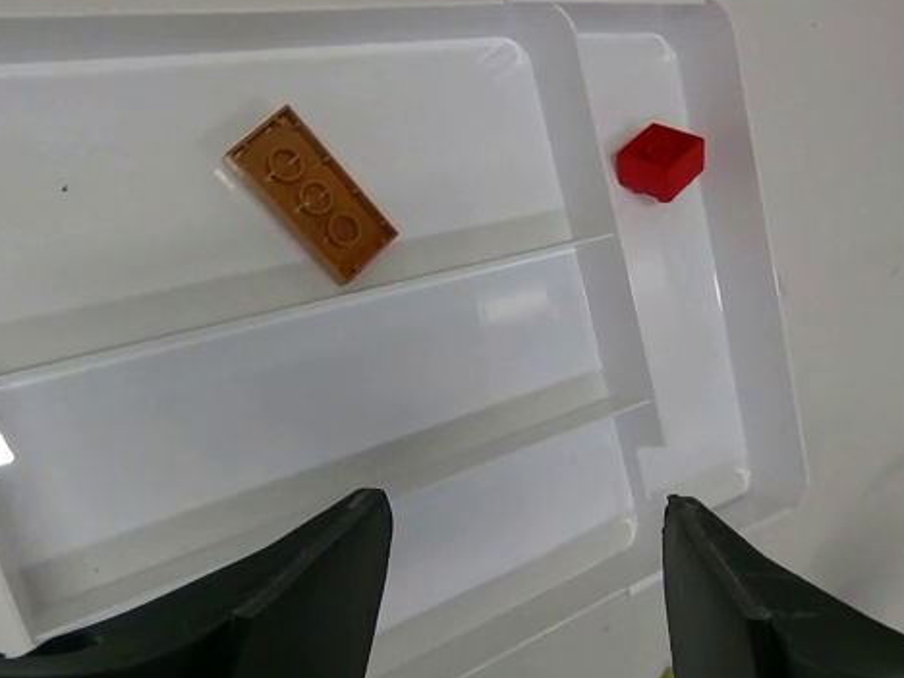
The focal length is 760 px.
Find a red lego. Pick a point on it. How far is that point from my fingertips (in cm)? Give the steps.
Where the fingertips would meet: pixel (515, 511), depth ≈ 14.9 cm
Red lego: pixel (659, 163), depth ≈ 37.0 cm
Ahead = object depth - fingertip depth = 37.0 - 14.9 = 22.1 cm
Right of the fingertips ≈ 6.1 cm
Down from the fingertips ≈ -14.5 cm
Straight-line distance = √(ahead² + right² + down²) = √(22.1² + 6.1² + (-14.5)²) = 27.1 cm
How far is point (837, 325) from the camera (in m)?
0.49
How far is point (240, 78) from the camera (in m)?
0.29
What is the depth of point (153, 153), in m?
0.27
